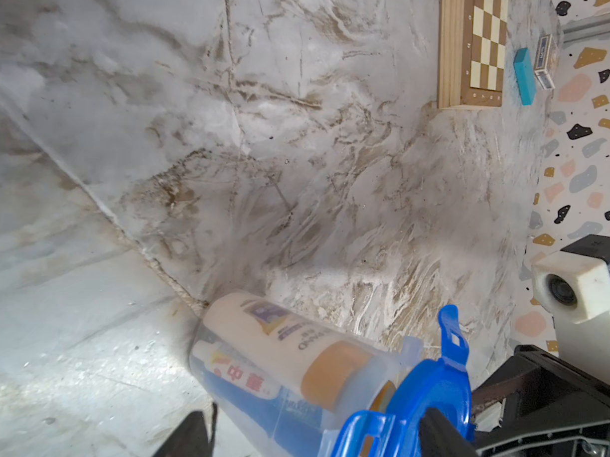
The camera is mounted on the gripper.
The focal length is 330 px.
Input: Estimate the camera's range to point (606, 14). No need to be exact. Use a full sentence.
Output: The scene depth at point (606, 14) is 27 inches.
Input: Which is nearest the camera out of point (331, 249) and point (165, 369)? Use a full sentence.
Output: Between point (165, 369) and point (331, 249), the nearer to the camera turns out to be point (165, 369).
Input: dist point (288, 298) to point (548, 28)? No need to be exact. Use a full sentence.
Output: As the crow flies, point (288, 298) to point (548, 28) is 29 inches.
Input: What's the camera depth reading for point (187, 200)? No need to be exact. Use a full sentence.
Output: Point (187, 200) sits 8 inches from the camera.
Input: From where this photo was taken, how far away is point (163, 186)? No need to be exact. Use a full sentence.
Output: From the viewpoint of this photo, point (163, 186) is 8 inches away.
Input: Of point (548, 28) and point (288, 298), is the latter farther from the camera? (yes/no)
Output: No.
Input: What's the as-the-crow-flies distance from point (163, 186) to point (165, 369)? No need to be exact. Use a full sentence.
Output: The direct distance between point (163, 186) and point (165, 369) works out to 4 inches.
